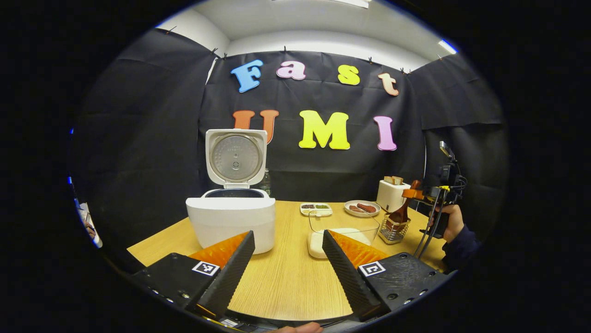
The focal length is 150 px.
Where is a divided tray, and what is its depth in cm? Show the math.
Pixel: (315, 208)
Edge pixels: (299, 209), (332, 210)
Size in the image = sqrt((332 - 299)^2 + (210 - 209)^2) = 33 px
Physical size: about 16.0 cm
Depth = focal length * physical size / size in the image = 150 * 16.0 / 33 = 72.7 cm
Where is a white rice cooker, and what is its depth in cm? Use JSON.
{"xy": [231, 222], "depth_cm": 28.6}
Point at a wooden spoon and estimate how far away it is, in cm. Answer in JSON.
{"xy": [403, 210], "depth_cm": 35.9}
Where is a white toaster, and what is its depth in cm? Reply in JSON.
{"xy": [391, 194], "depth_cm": 60.7}
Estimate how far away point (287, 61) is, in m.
0.888
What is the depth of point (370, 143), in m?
0.920
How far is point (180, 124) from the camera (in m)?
0.703
